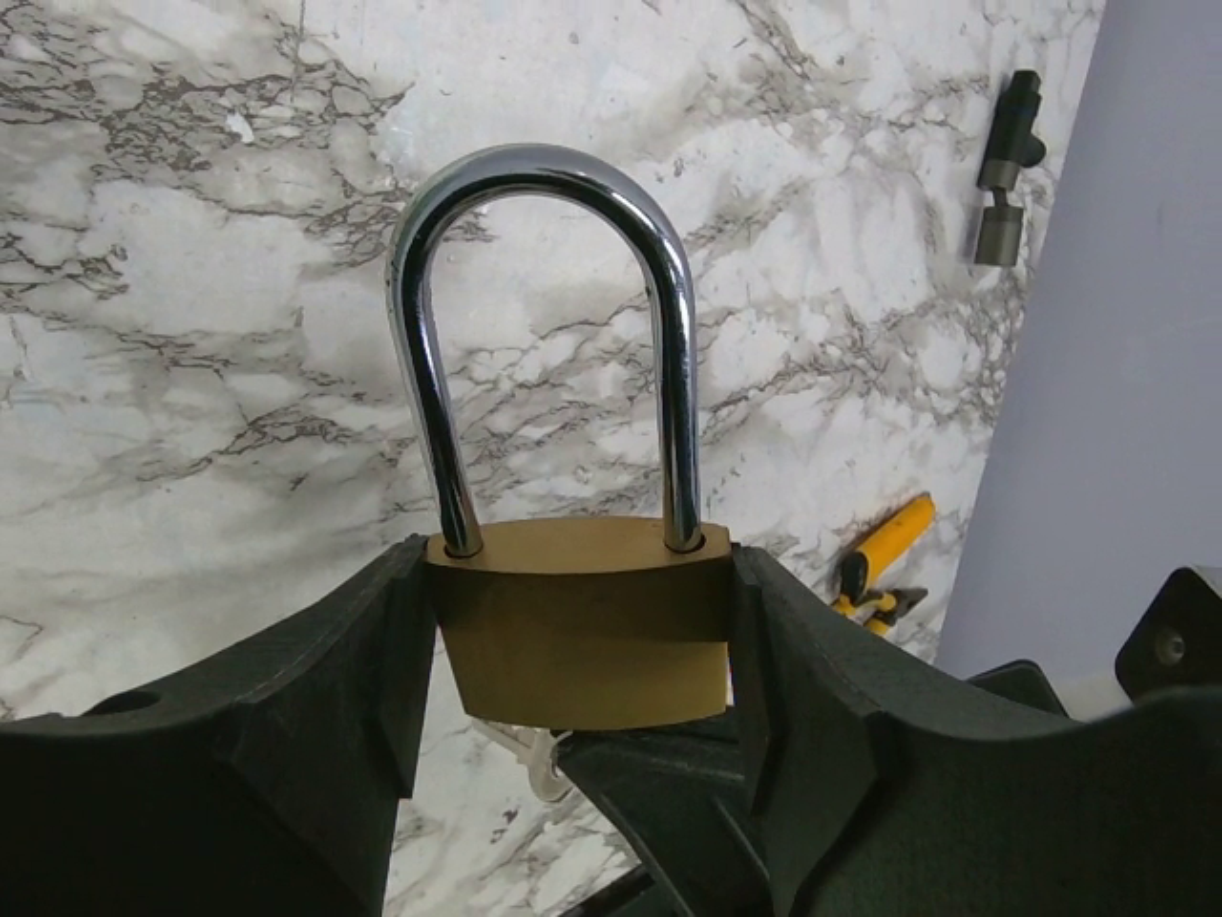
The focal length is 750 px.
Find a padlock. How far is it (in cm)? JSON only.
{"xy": [587, 621], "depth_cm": 13.9}
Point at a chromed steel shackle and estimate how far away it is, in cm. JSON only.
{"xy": [493, 172], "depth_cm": 11.1}
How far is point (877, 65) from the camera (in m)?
0.413
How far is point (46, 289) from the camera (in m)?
0.198
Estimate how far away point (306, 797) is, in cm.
8.0
